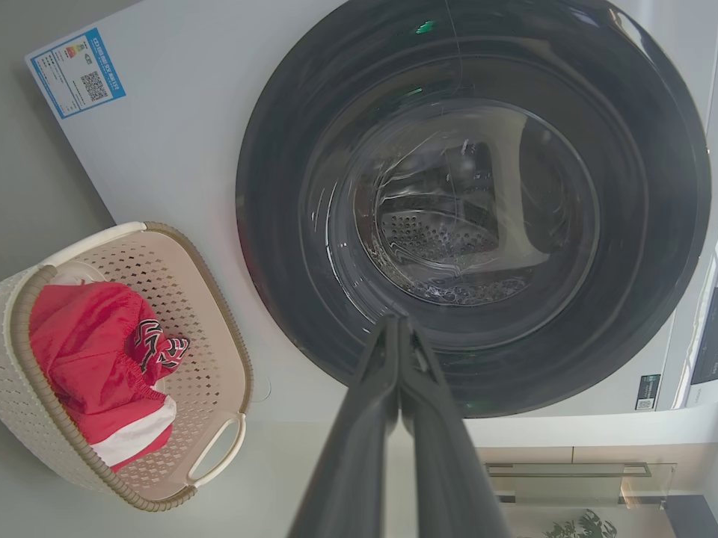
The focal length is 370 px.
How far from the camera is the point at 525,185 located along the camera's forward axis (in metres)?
0.405

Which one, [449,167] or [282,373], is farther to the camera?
[282,373]

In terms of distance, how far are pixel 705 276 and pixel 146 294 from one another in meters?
0.671

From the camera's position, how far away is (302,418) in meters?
0.626

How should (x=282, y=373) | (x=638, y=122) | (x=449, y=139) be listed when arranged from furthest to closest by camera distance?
(x=282, y=373)
(x=449, y=139)
(x=638, y=122)

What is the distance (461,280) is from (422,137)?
0.186 m

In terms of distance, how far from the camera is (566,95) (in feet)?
1.113

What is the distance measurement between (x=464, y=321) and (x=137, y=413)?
39.2 centimetres

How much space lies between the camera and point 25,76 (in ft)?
1.461

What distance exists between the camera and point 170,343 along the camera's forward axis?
0.452m

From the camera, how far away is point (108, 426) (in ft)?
1.125

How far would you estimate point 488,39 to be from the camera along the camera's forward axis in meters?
0.327

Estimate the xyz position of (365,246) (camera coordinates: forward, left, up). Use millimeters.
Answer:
(476, -10, 29)

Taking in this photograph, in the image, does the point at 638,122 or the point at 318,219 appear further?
the point at 318,219

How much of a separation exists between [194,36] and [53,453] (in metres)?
0.423

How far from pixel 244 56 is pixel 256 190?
0.132 metres

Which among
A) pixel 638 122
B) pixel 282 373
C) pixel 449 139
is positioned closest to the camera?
pixel 638 122

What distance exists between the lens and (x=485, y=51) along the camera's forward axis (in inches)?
13.24

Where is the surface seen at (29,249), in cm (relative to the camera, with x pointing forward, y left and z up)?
(42.4, 36.3, 2.2)

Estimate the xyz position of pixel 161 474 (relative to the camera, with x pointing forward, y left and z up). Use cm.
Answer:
(41.8, 22.5, -23.4)

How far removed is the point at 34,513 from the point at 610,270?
668 mm

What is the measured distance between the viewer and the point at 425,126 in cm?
40.4

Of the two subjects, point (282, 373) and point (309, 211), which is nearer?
point (309, 211)
